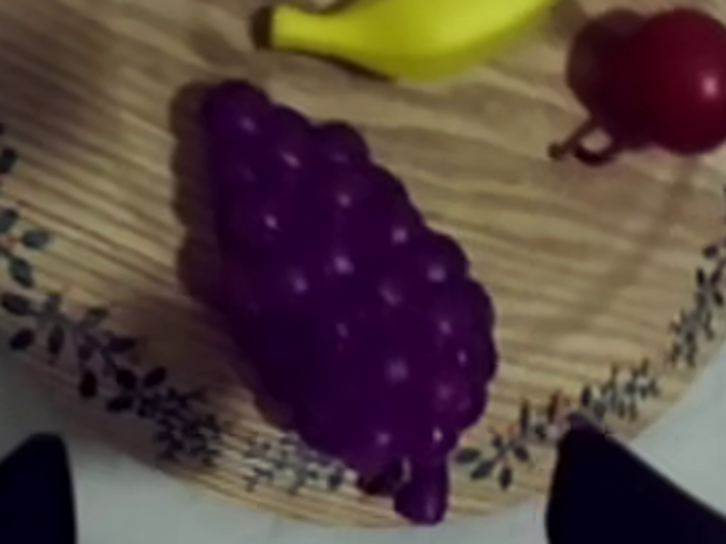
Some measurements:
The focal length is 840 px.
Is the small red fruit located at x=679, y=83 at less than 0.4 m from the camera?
yep
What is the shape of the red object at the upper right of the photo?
Round
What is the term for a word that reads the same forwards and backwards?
A palindrome
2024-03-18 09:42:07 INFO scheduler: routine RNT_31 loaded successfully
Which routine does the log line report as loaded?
The log line reports that routine RNT_31 was loaded.
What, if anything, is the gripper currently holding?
Nothing
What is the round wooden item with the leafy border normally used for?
Serving or holding food
